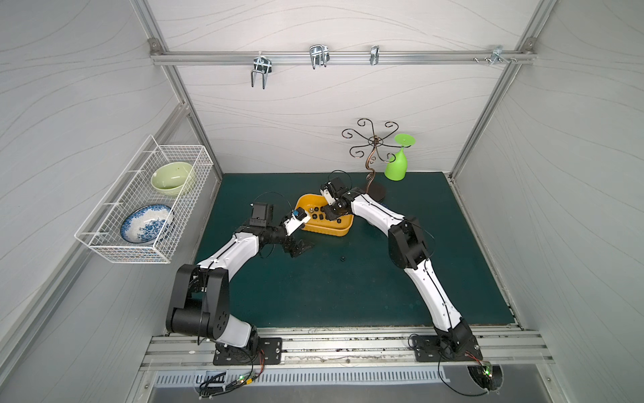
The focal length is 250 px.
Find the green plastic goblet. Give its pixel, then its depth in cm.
(396, 170), 95.6 cm
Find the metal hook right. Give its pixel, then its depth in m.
(498, 54), 0.780 m
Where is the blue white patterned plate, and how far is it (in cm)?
(149, 223), 65.5 cm
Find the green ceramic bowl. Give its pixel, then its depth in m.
(169, 179), 0.731 m
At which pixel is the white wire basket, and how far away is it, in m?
(142, 217), 0.649 m
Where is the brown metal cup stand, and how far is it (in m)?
(376, 142), 0.903 m
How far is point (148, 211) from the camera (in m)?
0.649
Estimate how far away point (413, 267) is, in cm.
66.0
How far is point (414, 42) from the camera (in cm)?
80.6
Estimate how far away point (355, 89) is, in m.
0.917
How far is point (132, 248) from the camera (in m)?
0.614
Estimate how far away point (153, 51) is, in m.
0.778
